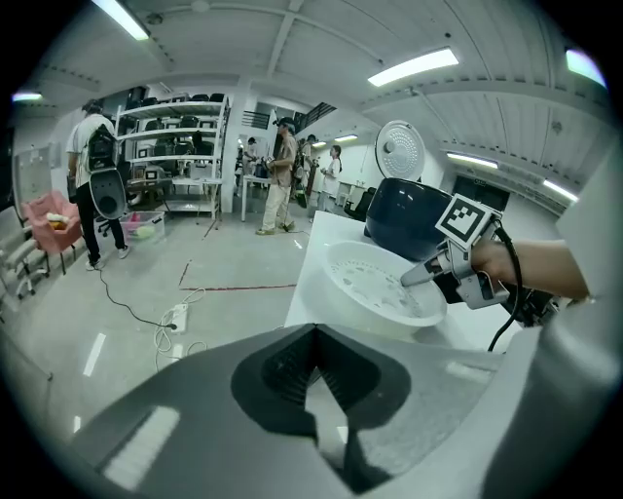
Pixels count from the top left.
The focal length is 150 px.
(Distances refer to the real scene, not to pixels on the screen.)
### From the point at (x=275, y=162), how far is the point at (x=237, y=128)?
1.40 metres

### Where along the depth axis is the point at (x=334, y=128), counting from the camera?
3.98 metres

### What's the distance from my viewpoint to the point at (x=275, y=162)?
1.65 metres

